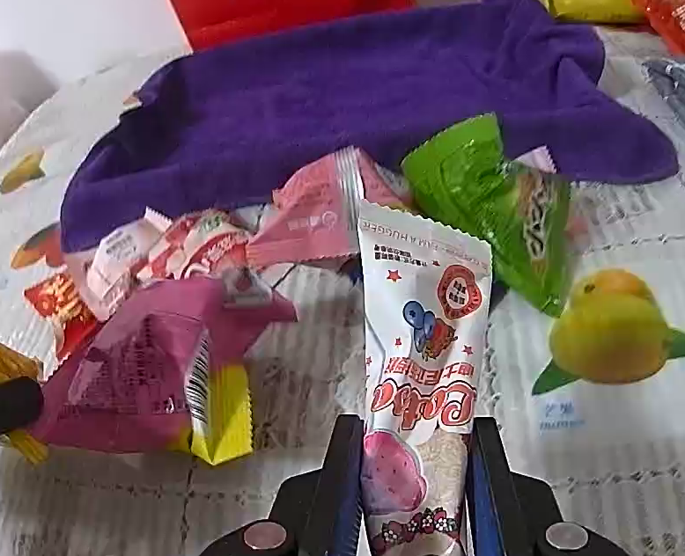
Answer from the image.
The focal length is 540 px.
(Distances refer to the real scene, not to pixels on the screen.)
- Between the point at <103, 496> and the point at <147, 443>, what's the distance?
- 5.3 centimeters
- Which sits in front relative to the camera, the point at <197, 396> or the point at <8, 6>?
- The point at <197, 396>
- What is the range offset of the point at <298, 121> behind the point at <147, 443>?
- 19.4 centimeters
